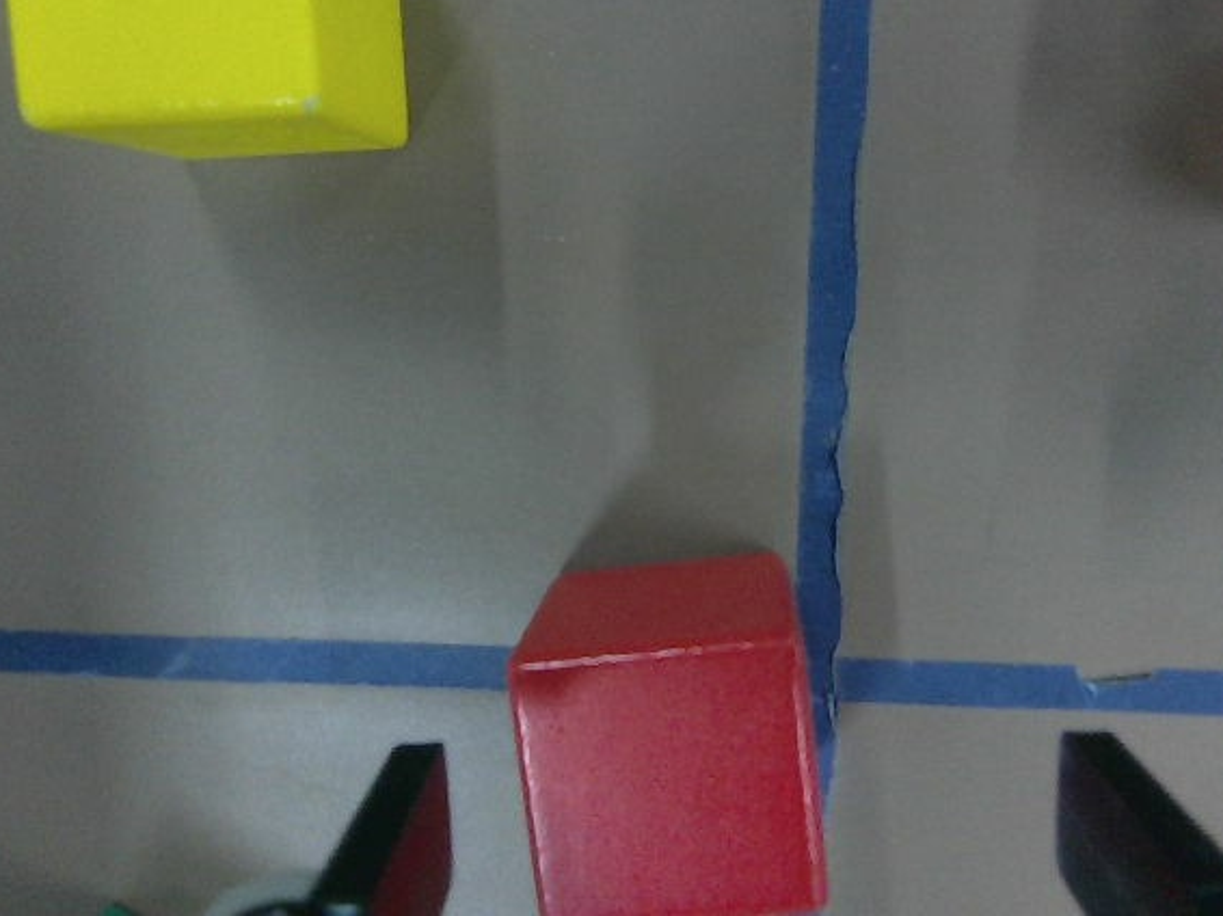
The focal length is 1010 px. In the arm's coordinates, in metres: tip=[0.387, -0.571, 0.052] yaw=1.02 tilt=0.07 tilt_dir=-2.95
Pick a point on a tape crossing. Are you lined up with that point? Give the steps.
Tape crossing: pixel (843, 685)
Going straight down, the gripper lands at: (745, 747)
Gap right in the picture ≈ 0.020 m
Gap up in the picture ≈ -0.006 m, after correcting for the viewing angle (in raw pixels, the point is above the landing spot)
Picture right, in the arm's axes = (cos(yaw), sin(yaw)) = (cos(1.02), sin(1.02)) = (0.523, 0.852)
Picture up, in the arm's axes = (-sin(yaw), cos(yaw)) = (-0.852, 0.523)
Move = gap right × picture right + gap up × picture up = 0.020 × (0.523, 0.852) + (-0.006) × (-0.852, 0.523) = (0.016, 0.014) m
Target = tip + move = (0.387, -0.571) + (0.016, 0.014) = (0.403, -0.557) m
Distance to move = √(0.016² + 0.014²) = 0.021 m
Lined up (within 0.02 m)? 0.021 ≥ 0.02, so no
